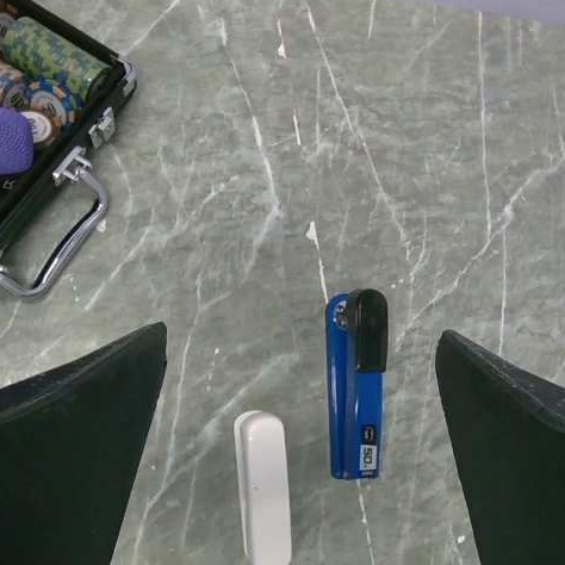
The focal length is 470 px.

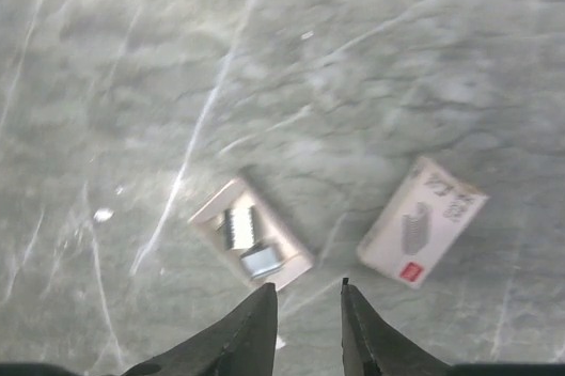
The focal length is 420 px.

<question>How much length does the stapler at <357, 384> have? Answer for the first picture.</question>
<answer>Around 14.2 centimetres.</answer>
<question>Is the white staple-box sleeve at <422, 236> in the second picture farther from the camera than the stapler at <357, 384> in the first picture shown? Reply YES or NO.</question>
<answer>NO.</answer>
